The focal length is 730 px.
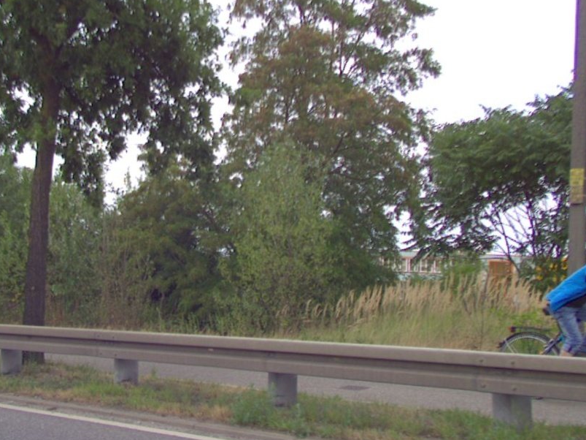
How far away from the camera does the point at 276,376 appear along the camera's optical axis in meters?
6.66

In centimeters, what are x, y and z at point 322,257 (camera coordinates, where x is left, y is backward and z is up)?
(-61, -1697, -84)

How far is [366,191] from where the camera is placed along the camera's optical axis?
24.0m

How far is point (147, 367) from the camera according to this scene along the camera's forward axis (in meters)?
7.42

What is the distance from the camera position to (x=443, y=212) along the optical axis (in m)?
16.4

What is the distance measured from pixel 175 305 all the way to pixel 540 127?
1045 cm

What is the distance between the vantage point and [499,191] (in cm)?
1522

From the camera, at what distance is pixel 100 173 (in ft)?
39.9

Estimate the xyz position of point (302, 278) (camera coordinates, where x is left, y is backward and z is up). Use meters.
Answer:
(-0.19, -18.48, -1.42)

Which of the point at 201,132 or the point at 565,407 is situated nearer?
the point at 565,407

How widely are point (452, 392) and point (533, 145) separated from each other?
925 centimetres

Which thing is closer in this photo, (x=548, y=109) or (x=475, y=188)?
(x=475, y=188)

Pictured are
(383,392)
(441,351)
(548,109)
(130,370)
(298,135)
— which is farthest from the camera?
(298,135)

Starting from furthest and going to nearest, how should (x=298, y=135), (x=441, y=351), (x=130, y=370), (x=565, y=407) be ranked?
(x=298, y=135), (x=441, y=351), (x=130, y=370), (x=565, y=407)

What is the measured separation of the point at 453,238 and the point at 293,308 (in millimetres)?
3486

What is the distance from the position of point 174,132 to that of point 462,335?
5633 millimetres

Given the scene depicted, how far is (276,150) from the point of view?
16460 mm

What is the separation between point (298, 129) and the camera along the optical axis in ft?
70.4

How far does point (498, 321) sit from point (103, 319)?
929 centimetres

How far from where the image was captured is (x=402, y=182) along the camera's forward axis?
22522 millimetres

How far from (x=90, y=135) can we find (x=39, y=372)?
3.40 meters

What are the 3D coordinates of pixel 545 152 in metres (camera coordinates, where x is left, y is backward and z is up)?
(-4.40, -14.30, 1.14)

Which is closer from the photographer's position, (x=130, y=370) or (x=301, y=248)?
(x=130, y=370)
